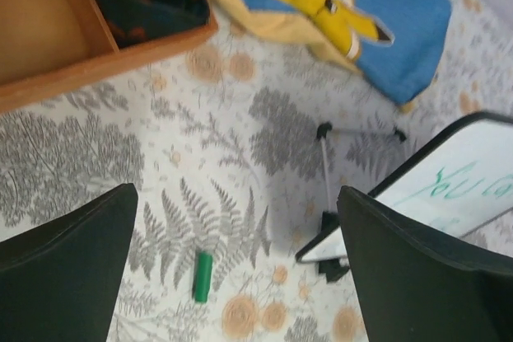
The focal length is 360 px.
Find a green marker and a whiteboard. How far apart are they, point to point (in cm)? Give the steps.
Green marker: at (204, 267), depth ≈ 30.1 cm
Whiteboard: at (497, 158), depth ≈ 27.8 cm
Offset in the image plane ≈ 25.3 cm
Depth offset = 30.1 - 27.8 = 2.3 cm
Distance = sqrt(offset in the image plane^2 + depth offset^2) = sqrt(25.3^2 + 2.3^2) = 25.4 cm
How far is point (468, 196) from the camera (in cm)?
33.7
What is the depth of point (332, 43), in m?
0.405
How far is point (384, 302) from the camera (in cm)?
10.2
